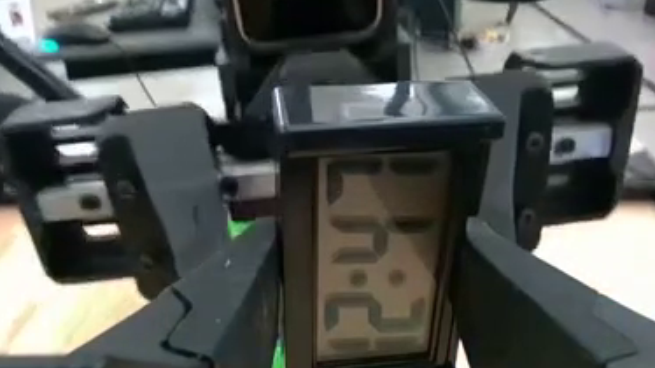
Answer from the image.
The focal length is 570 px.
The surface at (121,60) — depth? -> approx. 39.3 in
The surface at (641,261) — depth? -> approx. 20.4 in
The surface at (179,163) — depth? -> approx. 5.7 in
